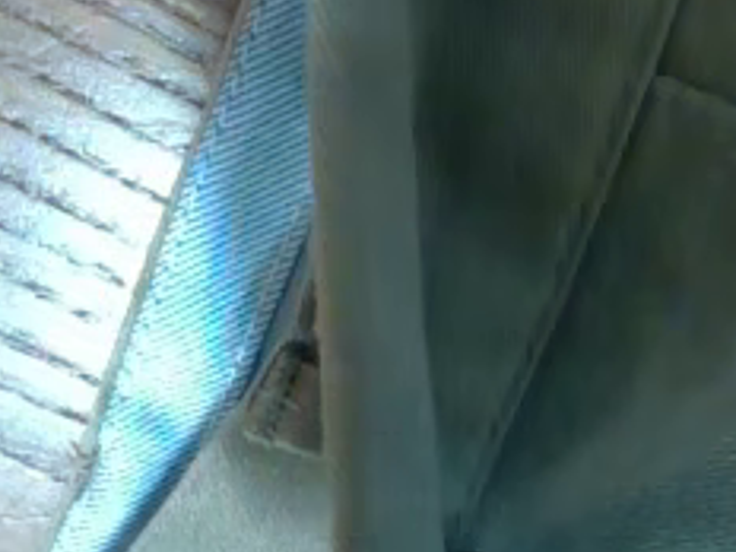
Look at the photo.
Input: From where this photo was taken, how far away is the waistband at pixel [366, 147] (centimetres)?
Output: approx. 10.9 centimetres
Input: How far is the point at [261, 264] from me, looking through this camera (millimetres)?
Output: approx. 123 millimetres
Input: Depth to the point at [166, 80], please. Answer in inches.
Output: approx. 4.7 inches
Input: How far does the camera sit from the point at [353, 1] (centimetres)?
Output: approx. 10.8 centimetres
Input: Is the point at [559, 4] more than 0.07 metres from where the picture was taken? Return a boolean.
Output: true
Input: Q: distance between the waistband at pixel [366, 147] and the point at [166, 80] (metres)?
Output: approx. 0.026 metres
